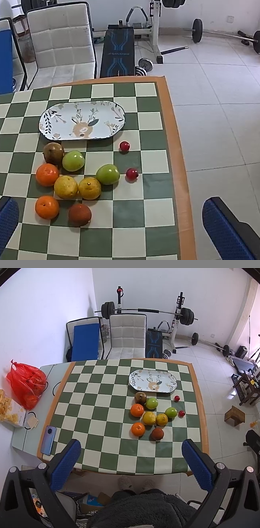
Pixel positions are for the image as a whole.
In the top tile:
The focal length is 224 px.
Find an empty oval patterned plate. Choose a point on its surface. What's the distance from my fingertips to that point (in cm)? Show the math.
Where the fingertips would meet: pixel (111, 195), depth ≈ 12.9 cm
Empty oval patterned plate: pixel (83, 120), depth ≈ 71.6 cm
Ahead = object depth − fingertip depth = 71.6 − 12.9 = 58.7 cm
Right of the fingertips ≈ -8.7 cm
Down from the fingertips ≈ -7.9 cm
Straight-line distance = √(ahead² + right² + down²) = √(58.7² + (-8.7)² + (-7.9)²) = 59.9 cm
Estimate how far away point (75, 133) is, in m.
0.683
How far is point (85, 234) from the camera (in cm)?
50.3
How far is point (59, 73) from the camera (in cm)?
138.1
